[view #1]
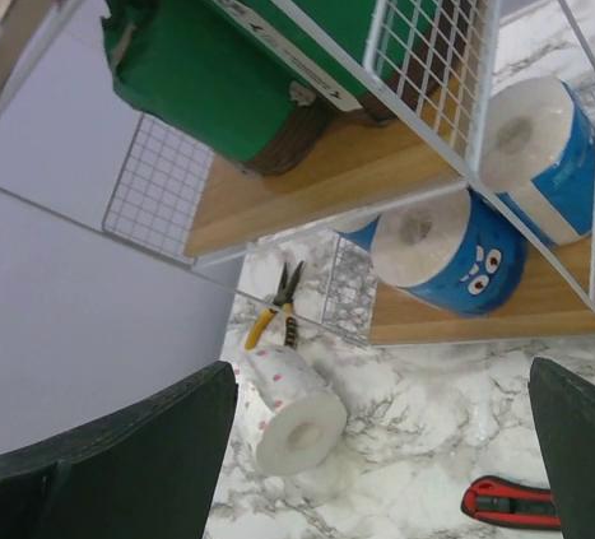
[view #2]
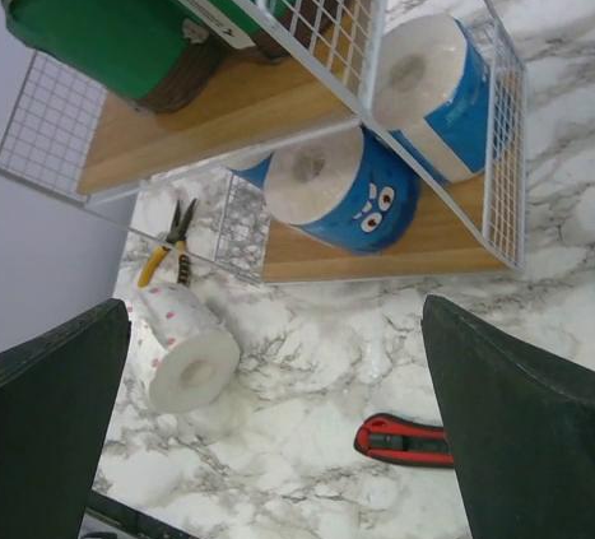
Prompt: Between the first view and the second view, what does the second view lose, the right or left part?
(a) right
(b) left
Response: b

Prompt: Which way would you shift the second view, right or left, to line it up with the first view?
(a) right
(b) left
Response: a

